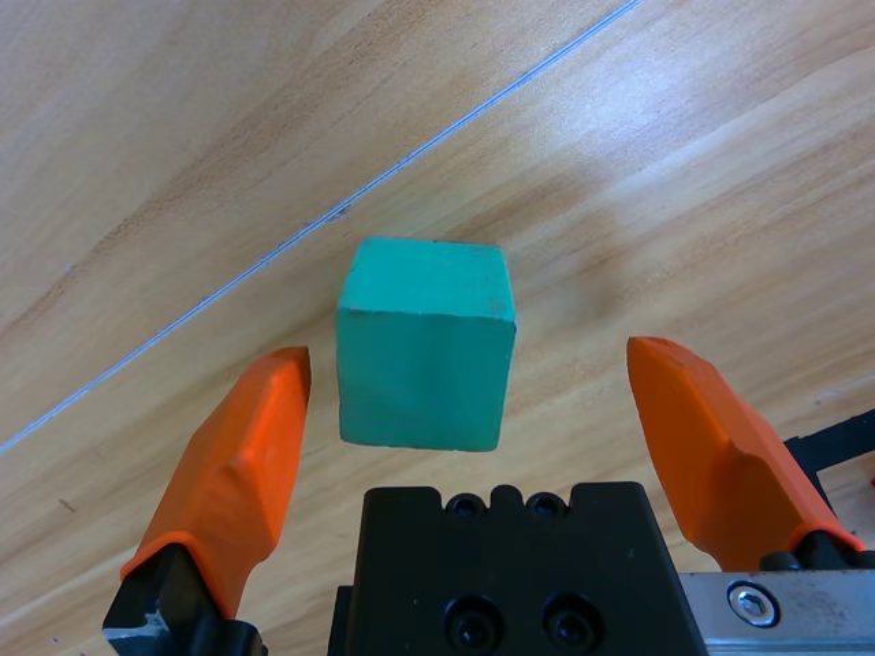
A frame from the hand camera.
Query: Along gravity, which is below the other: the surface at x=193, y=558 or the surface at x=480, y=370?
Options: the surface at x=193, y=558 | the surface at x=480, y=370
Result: the surface at x=480, y=370
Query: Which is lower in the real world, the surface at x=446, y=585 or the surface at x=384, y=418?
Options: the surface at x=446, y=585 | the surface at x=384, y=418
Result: the surface at x=384, y=418
